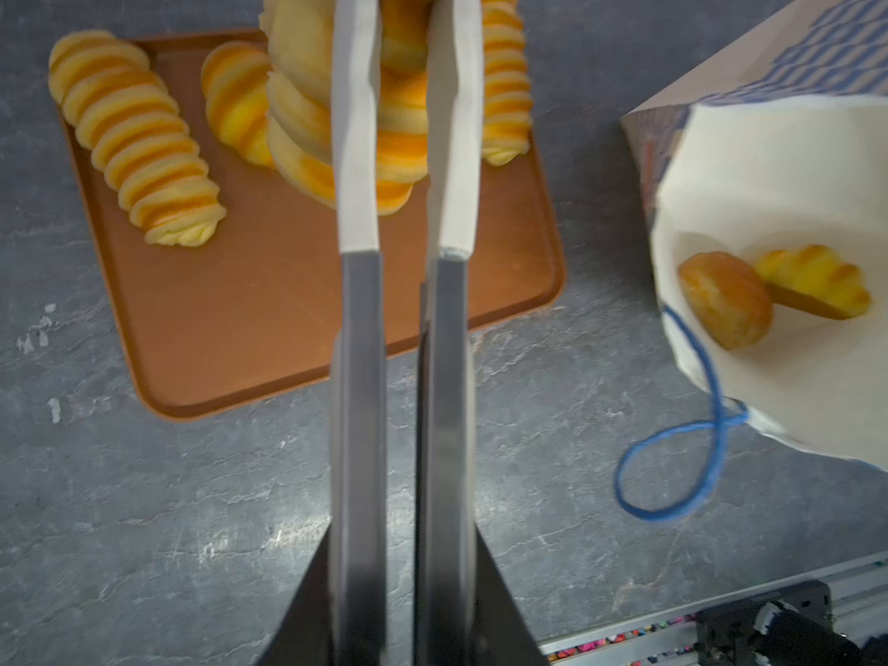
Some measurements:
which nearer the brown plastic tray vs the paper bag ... The brown plastic tray.
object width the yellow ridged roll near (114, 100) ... 7 cm.
